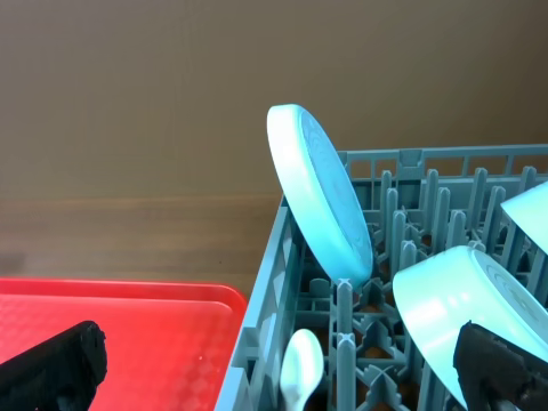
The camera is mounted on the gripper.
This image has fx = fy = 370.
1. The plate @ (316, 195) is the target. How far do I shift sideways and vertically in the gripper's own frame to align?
3 centimeters to the right, 3 centimeters down
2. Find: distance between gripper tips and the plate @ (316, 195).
18 centimeters
